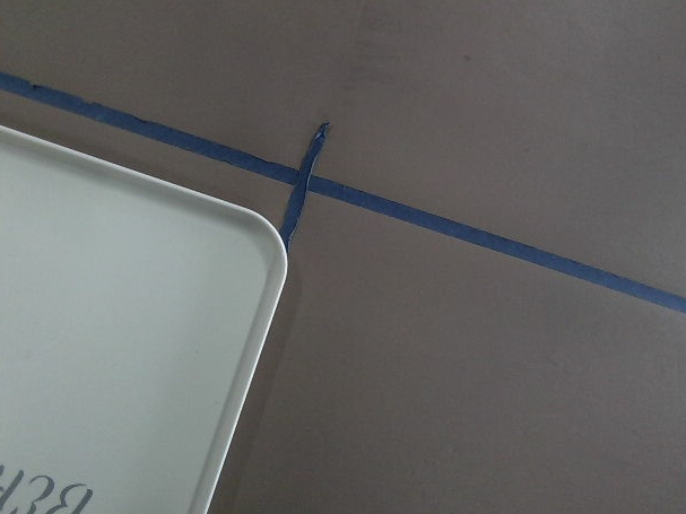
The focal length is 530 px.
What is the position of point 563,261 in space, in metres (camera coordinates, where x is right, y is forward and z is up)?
(0.146, 0.347, -0.003)

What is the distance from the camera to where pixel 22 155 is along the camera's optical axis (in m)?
0.30

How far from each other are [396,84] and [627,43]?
166 mm

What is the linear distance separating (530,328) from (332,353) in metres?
0.13

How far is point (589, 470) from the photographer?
346mm

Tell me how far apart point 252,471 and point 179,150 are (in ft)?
0.65

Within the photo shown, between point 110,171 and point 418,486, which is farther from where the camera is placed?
point 418,486

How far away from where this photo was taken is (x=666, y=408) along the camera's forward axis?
0.35 meters

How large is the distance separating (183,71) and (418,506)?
0.30 metres

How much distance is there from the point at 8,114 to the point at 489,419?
1.132ft

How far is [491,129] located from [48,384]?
1.020 feet

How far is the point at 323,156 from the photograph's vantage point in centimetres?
32.8

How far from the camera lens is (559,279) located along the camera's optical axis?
1.135 ft

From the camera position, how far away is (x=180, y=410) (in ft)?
1.02

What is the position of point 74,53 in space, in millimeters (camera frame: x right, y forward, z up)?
(-158, 310, 120)

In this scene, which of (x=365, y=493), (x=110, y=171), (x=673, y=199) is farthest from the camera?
(x=673, y=199)

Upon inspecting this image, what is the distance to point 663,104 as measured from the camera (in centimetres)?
35.8

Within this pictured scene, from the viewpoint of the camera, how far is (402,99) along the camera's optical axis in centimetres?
33.5

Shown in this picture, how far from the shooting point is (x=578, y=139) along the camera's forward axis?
0.35 m

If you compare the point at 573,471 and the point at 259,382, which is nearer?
the point at 259,382

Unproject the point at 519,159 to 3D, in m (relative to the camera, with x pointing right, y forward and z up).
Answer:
(0.116, 0.344, 0.064)

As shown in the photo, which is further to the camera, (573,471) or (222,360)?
(573,471)

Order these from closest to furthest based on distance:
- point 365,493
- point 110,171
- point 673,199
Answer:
point 110,171, point 365,493, point 673,199
